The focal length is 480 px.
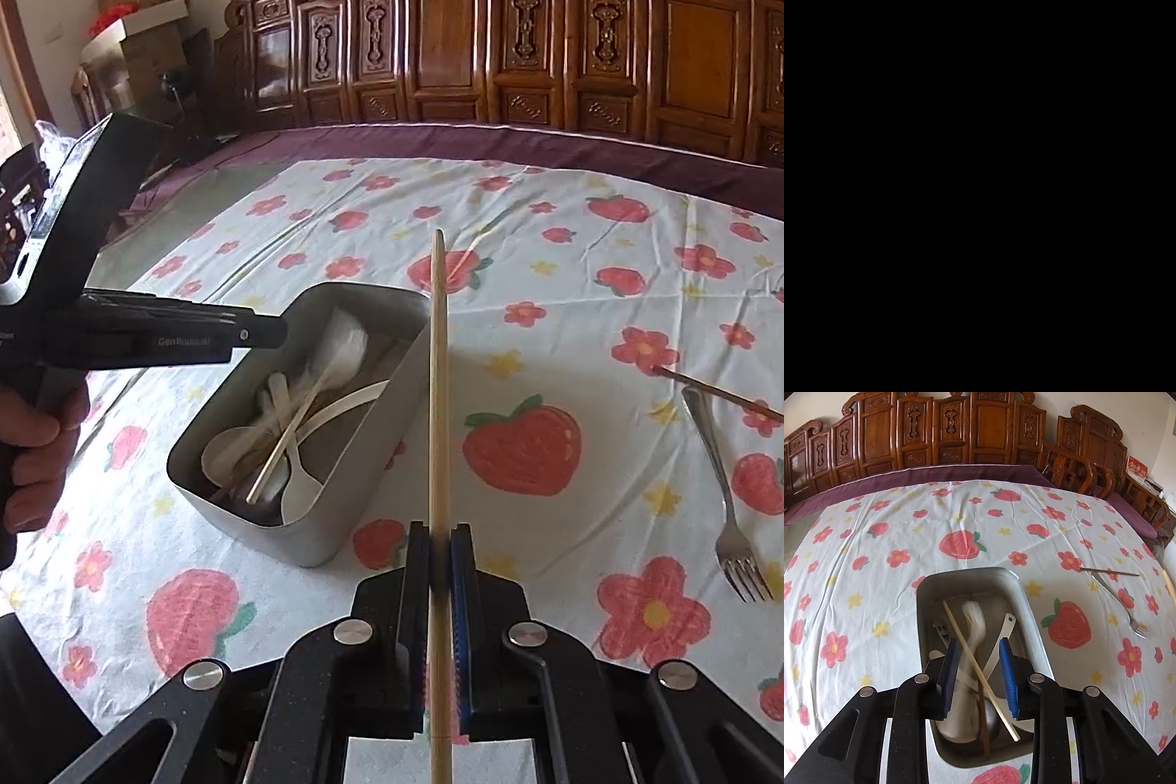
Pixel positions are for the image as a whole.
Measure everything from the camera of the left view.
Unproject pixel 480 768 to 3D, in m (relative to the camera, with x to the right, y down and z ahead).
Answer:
(0.039, 0.186, 0.181)

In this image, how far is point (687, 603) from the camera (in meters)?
0.212

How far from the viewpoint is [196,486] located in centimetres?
30.4

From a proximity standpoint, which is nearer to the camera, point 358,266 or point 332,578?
point 332,578

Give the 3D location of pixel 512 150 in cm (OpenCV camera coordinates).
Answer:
(26.7, -57.2, 99.6)

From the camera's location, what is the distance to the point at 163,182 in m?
1.416

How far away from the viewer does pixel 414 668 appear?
2.98 inches

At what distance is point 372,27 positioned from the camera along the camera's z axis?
1.206 m

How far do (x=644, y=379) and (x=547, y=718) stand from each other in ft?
1.064

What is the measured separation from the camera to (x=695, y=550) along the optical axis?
232mm

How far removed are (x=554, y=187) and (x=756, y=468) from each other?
46.2 cm

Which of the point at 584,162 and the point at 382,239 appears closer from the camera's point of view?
the point at 382,239

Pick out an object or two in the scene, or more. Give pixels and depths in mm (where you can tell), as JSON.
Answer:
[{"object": "steel fork", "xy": [727, 496], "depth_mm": 248}, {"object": "pale bamboo chopstick", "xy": [439, 395]}, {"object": "dark chopstick", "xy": [766, 412], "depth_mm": 280}]

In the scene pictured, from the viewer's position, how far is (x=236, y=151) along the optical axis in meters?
1.483

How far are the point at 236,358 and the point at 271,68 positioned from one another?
1.615 m

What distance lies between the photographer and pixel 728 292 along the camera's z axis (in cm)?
38.0

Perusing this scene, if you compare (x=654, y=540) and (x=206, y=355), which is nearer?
(x=206, y=355)

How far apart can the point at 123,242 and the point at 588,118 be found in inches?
45.11
